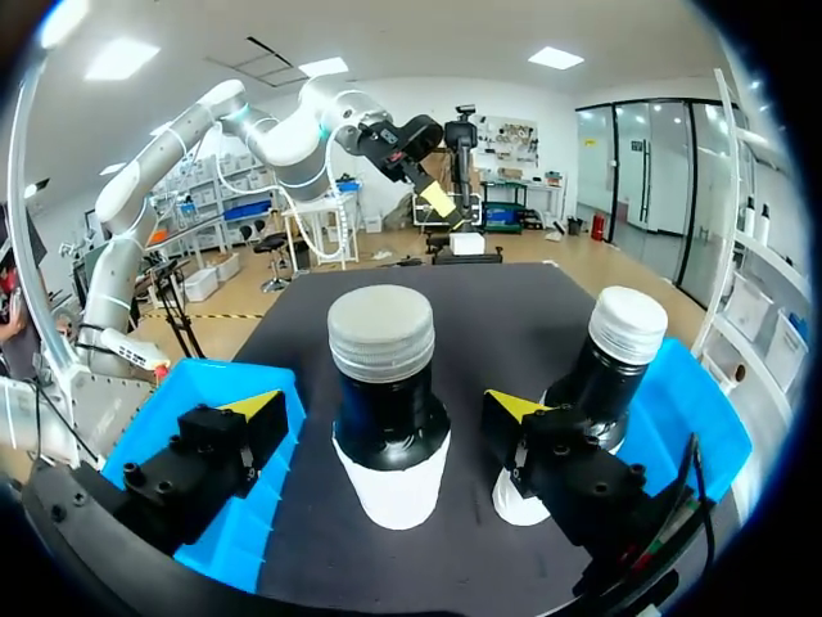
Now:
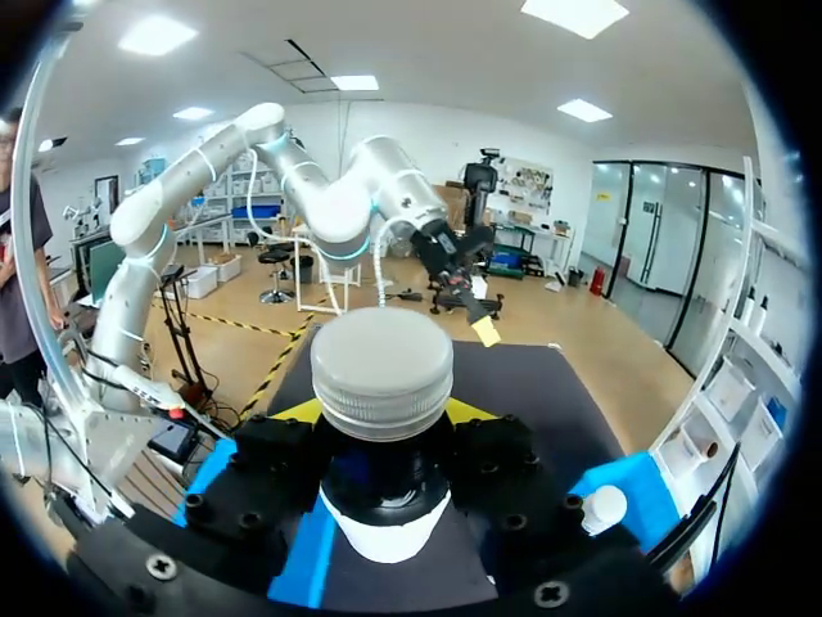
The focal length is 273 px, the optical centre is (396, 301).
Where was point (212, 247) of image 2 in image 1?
[210, 252]
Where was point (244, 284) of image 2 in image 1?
[245, 280]
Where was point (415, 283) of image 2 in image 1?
[413, 250]
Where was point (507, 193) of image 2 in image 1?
[494, 151]
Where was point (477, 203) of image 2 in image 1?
[460, 160]
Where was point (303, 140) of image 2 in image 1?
hidden
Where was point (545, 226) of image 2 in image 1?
[536, 179]
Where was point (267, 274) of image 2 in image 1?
[266, 266]
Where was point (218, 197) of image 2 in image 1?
[208, 203]
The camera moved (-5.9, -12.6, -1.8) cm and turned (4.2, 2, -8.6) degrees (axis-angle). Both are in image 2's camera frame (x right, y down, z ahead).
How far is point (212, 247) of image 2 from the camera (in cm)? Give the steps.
In image 1: (210, 252)
Lens distortion: too large to triangulate
Estimated depth ≈ 368.5 cm
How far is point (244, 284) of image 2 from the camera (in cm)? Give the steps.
In image 1: (245, 280)
Lens distortion: too large to triangulate
Estimated depth ≈ 267.2 cm
